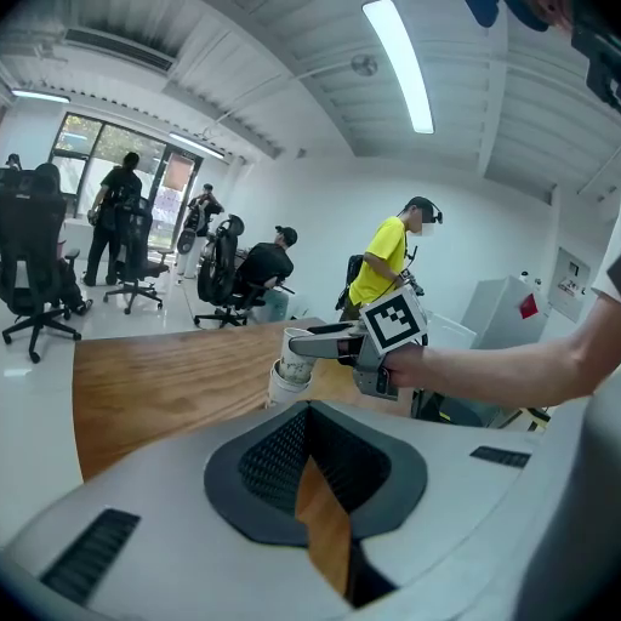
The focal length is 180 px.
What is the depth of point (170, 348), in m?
0.372
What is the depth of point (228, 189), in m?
3.836
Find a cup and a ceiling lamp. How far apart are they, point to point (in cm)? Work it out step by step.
Cup: at (296, 368), depth ≈ 29.2 cm
Ceiling lamp: at (208, 149), depth ≈ 260.3 cm
Gap across the image ≈ 364.5 cm
Depth gap = 260.3 - 29.2 = 231.1 cm
Distance = √(gap across the image² + depth gap²) = √(364.5² + 231.1²) = 431.6 cm
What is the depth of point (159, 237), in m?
3.521
